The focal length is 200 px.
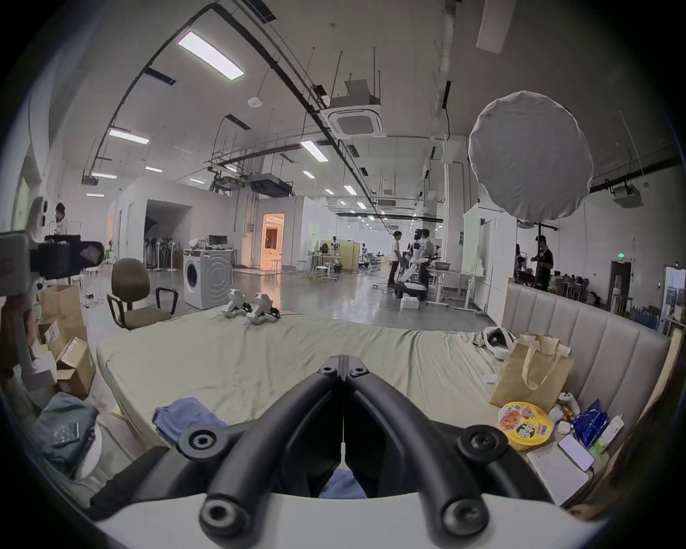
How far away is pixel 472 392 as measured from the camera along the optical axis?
1.793 feet

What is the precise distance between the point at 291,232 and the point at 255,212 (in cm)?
198.7

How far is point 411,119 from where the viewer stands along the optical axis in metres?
4.763

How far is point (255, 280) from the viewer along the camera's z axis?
533.8 cm

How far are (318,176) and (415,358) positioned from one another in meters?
8.238

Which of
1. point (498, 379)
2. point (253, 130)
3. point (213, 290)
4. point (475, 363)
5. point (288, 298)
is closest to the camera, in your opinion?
point (498, 379)

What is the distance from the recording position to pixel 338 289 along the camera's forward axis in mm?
5063

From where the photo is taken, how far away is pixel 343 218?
8.031 metres

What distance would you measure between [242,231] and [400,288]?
6414mm

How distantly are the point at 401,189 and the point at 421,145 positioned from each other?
6.886 ft

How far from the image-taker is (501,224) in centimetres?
255.4

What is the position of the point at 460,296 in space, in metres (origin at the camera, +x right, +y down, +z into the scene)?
(3.026, 0.546, 4.688)

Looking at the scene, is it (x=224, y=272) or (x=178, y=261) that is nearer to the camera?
(x=224, y=272)

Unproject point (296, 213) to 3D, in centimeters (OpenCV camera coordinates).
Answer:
(-176.6, -236.3, 742.4)

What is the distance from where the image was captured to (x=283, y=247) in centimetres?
767.7

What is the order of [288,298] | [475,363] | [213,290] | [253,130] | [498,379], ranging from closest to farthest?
[498,379], [475,363], [213,290], [288,298], [253,130]

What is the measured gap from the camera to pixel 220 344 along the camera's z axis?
79.5cm

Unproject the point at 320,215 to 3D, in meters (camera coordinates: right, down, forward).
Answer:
(-0.907, -2.415, 8.030)

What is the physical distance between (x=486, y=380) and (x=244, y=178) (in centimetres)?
841.8

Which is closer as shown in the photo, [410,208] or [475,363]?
[475,363]

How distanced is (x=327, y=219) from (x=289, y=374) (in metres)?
8.036

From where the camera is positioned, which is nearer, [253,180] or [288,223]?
[253,180]

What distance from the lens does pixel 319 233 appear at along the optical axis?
8078 millimetres
